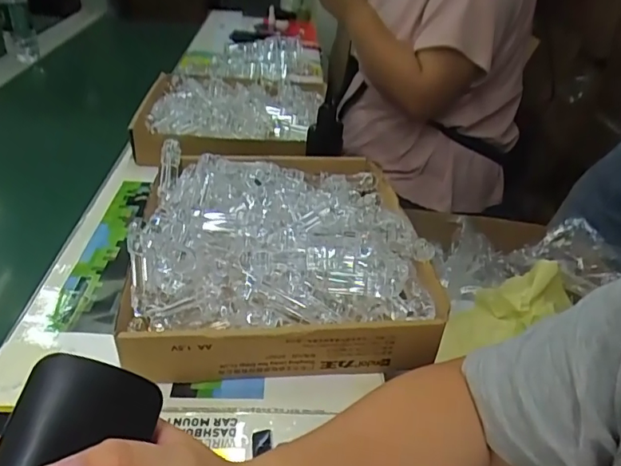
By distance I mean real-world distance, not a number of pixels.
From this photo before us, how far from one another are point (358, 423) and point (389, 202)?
334mm

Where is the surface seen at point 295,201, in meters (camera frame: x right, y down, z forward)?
(-0.016, -0.035, 0.552)

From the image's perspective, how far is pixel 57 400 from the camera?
19.9 centimetres

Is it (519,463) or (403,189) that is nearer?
(519,463)

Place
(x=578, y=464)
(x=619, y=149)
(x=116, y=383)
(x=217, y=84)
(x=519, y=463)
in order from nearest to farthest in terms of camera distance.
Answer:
(x=116, y=383) < (x=578, y=464) < (x=519, y=463) < (x=619, y=149) < (x=217, y=84)

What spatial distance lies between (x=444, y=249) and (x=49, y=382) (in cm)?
72.0

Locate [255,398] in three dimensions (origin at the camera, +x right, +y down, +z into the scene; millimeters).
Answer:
(-46, 138, 417)

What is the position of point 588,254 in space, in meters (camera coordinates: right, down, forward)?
(0.409, 0.031, 0.738)

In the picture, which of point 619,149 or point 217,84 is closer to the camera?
point 619,149

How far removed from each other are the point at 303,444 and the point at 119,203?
464 millimetres

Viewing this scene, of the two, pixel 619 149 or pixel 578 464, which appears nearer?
pixel 578 464

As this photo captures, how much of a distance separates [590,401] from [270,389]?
0.791ft

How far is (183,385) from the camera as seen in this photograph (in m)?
0.421

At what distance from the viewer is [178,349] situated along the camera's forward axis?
402 mm

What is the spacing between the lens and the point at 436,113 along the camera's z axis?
0.882 metres

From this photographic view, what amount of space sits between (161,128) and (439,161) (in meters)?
0.500

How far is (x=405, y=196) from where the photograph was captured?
992 millimetres

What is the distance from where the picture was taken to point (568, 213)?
0.801 meters

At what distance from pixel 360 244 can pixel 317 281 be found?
0.060m

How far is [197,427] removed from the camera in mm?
395

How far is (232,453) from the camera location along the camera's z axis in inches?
14.98

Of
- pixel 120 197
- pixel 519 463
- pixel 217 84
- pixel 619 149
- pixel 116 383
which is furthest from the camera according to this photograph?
pixel 217 84

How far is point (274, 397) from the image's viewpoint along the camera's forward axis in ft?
1.376
